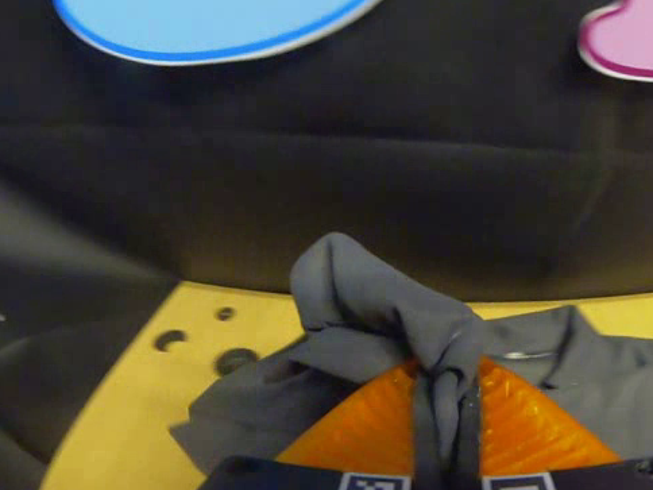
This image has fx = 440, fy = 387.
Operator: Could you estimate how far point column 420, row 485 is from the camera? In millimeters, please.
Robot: 78 mm
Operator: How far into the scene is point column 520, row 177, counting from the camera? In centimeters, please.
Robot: 30.4 cm
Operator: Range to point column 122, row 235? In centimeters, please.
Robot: 50.7 cm
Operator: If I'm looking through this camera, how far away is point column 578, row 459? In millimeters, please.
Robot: 75 mm
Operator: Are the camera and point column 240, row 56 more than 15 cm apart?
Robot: yes
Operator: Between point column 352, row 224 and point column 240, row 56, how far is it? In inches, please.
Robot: 7.6 in
